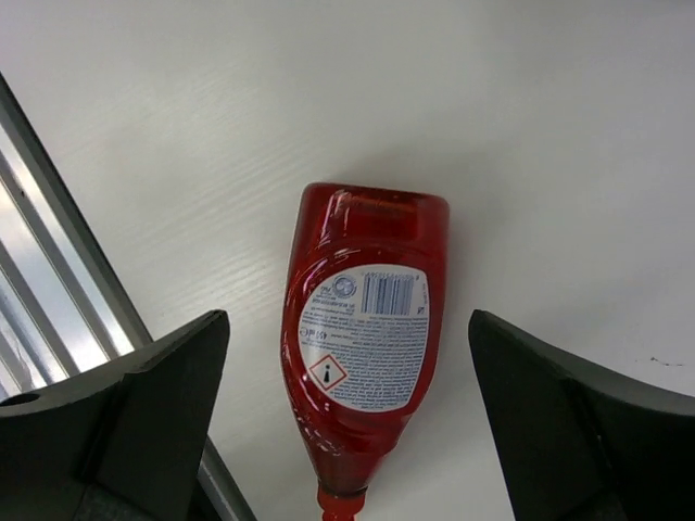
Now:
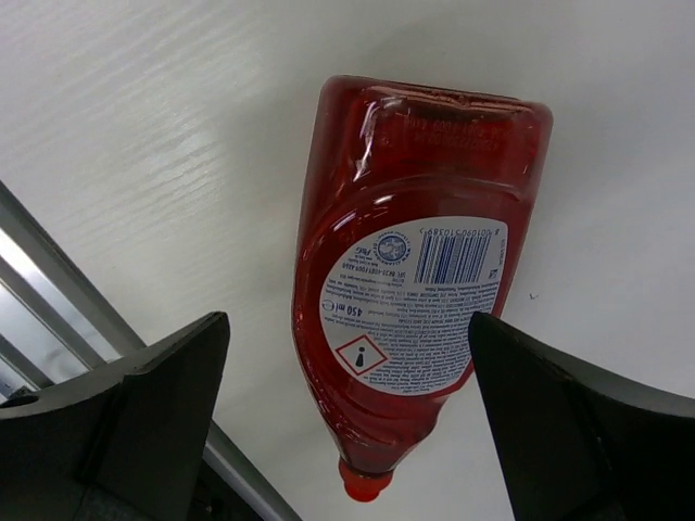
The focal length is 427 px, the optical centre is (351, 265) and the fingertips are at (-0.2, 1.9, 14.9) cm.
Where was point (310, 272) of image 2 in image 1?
[291, 306]
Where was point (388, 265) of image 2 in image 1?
[342, 299]
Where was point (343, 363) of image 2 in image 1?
[315, 379]
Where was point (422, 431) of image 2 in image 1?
[384, 448]
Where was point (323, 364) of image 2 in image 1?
[300, 380]
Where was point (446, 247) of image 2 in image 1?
[381, 286]
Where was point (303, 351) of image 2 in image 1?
[286, 370]
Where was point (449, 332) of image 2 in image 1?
[392, 355]
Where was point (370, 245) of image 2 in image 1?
[330, 285]
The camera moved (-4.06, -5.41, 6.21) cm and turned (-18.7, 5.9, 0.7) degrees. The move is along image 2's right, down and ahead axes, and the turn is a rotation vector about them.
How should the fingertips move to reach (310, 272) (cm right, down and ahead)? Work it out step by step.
Match in image 1: (291, 306)
Lens distortion: small
With the camera's turn undone = (291, 306) rotated by (18.7, -5.9, -0.7) degrees = (243, 165)
Shift in y = 165 - 272 = -107 px
Pixels from centre = 165 - 265 = -100 px
Depth = (focal length × move down - pixels from centre × move ahead) / shift = (427 × (-5.41) - (-100) × 6.21) / (-107) = (-2310.07 - (-621)) / (-107) = -1689.07 / (-107) = 15.8 cm
Right of the camera = (x - centre x) × depth / focal length = (310 - 351) × 15.8 / 427 = -1.5 cm
Down from the camera = (y - centre y) × depth / focal length = (272 - 265) × 15.8 / 427 = 0.3 cm
Offset = (right, down, depth) - fingertips = (-1.5, 0.3, 15.8) - (-0.2, 1.9, 14.9) = (-1.3, -1.6, 0.9) cm
Between the fingers? no
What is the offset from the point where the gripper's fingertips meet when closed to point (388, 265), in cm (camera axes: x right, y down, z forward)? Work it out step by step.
Match in image 1: (342, 299)
Lens distortion: small
With the camera's turn undone = (342, 299) rotated by (18.7, -5.9, -0.7) degrees = (296, 157)
Shift in y = 157 - 265 = -108 px
Pixels from centre = 157 - 265 = -108 px
Depth = (focal length × move down - pixels from centre × move ahead) / shift = (427 × (-5.41) - (-108) × 6.21) / (-108) = (-2310.07 - (-670.68)) / (-108) = -1639.39 / (-108) = 15.2 cm
Right of the camera = (x - centre x) × depth / focal length = (388 - 351) × 15.2 / 427 = 1.3 cm
Down from the camera = (y - centre y) × depth / focal length = (265 - 265) × 15.2 / 427 = 0.0 cm
Offset = (right, down, depth) - fingertips = (1.3, 0.0, 15.2) - (-0.2, 1.9, 14.9) = (1.5, -1.9, 0.3) cm
Between the fingers? no
